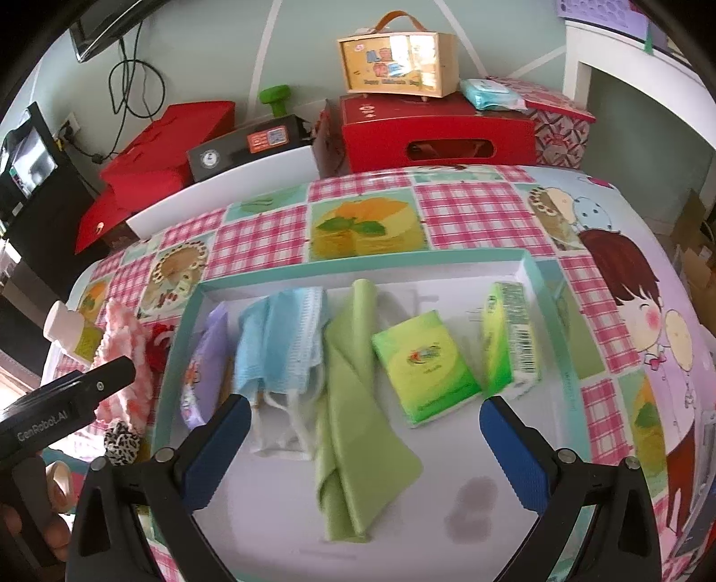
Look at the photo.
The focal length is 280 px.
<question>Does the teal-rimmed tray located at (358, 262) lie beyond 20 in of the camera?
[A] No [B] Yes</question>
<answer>[A] No</answer>
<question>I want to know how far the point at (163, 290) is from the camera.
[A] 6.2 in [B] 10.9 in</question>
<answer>[B] 10.9 in</answer>
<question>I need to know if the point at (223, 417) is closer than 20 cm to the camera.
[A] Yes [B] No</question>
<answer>[A] Yes</answer>
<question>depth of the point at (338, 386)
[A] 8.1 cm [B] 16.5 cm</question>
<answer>[B] 16.5 cm</answer>
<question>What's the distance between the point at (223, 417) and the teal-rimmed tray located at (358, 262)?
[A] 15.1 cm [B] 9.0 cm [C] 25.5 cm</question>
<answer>[A] 15.1 cm</answer>
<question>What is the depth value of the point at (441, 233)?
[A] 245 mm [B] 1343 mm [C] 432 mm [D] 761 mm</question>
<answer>[A] 245 mm</answer>
